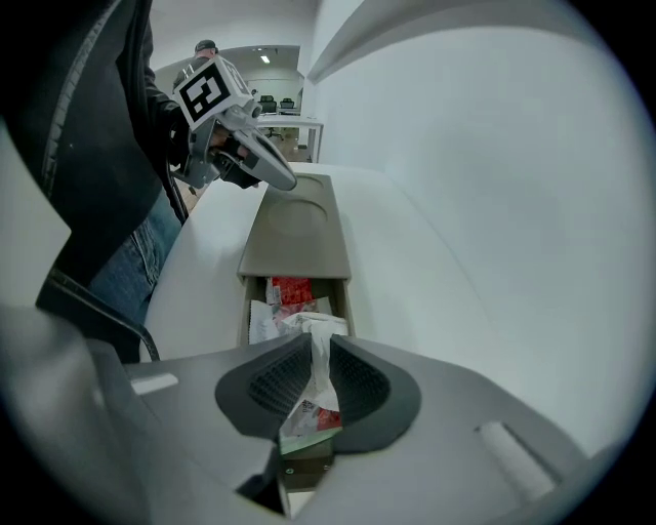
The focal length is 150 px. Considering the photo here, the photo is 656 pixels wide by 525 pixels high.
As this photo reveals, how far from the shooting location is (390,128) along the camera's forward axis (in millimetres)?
476

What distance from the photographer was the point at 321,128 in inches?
59.91

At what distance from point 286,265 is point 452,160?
0.448 m

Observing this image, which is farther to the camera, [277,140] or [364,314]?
[277,140]

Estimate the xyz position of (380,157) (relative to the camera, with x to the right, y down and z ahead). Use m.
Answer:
(0.237, -0.437, 0.569)

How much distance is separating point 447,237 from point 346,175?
0.354 m

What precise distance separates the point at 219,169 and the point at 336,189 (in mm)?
296

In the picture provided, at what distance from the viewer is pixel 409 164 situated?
1.383ft

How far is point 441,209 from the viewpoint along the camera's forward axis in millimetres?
336

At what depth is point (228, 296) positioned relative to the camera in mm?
188

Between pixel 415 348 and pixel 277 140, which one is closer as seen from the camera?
pixel 415 348

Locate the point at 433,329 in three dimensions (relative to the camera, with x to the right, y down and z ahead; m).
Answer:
(0.166, 0.108, 0.198)

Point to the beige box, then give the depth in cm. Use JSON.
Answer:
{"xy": [292, 219], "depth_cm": 19.8}

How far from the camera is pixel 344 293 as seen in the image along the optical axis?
158 mm

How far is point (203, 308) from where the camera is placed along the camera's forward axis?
172mm

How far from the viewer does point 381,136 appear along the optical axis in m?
0.536

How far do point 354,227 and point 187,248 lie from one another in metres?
0.322

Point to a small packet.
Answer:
[308, 416]

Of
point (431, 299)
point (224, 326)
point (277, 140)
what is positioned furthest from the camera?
point (277, 140)
